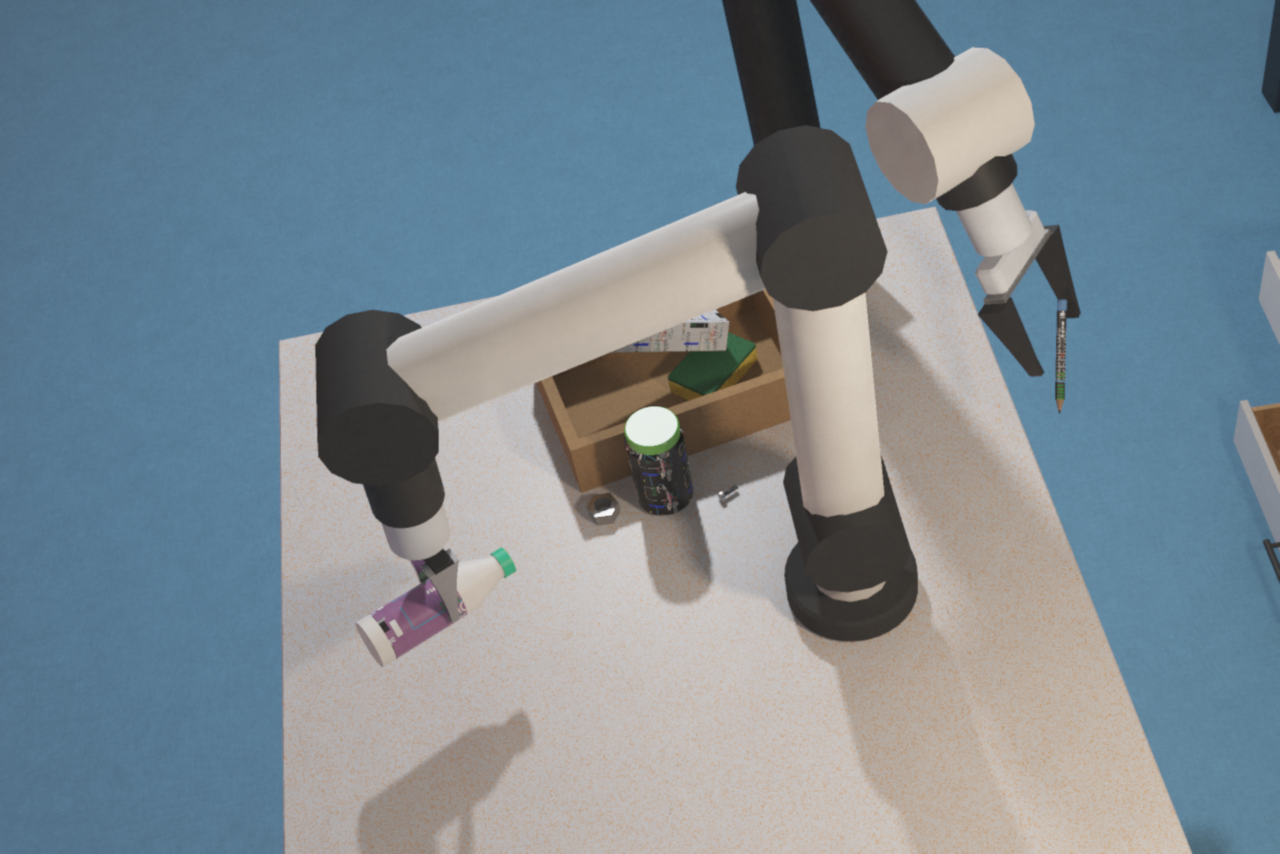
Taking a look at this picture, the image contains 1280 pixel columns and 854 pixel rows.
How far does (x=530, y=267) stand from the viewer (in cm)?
358.3

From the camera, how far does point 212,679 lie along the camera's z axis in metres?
3.012

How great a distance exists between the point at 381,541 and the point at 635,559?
30.1cm

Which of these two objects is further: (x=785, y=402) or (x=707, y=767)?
(x=785, y=402)

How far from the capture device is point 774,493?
2.006m

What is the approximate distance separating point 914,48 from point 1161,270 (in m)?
1.817

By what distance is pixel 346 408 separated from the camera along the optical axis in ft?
4.963

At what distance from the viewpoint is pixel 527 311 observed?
151.9 centimetres

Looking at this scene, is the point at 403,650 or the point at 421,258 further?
the point at 421,258

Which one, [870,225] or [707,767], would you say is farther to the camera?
[707,767]

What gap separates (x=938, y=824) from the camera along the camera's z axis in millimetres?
1708

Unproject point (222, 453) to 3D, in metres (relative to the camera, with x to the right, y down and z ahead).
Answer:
(-0.790, 0.050, 3.360)

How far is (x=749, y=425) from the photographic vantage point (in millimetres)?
2058

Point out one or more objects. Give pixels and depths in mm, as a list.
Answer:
- sponge (712,369): 2104 mm
- nut (600,503): 2022 mm

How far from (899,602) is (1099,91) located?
216.4cm

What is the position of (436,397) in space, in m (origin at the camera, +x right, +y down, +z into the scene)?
(-0.177, -0.026, 1.543)

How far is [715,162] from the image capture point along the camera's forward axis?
371.8 centimetres

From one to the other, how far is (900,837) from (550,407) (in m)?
0.659
